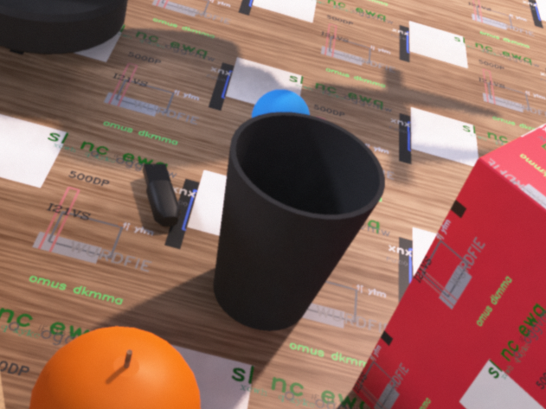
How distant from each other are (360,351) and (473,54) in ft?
1.35

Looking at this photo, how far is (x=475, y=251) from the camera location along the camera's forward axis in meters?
0.37

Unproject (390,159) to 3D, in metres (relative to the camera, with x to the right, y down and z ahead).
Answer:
(0.091, -0.035, 0.634)

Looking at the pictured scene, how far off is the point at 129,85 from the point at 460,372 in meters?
0.34

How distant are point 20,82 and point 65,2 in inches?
2.91

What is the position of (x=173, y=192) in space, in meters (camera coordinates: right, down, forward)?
(-0.064, -0.008, 0.526)

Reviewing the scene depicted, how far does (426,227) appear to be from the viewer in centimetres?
58.5

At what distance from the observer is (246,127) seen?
44.0 cm

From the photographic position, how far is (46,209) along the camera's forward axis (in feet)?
1.66

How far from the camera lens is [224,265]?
460 mm

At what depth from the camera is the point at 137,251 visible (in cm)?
49.9

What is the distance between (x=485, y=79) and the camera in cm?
76.5

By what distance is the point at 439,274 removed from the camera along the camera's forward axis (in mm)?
387

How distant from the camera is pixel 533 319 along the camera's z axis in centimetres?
35.6

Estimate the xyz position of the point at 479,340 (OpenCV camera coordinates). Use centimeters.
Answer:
(9.7, 6.4, 38.2)

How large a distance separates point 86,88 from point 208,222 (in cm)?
15.2
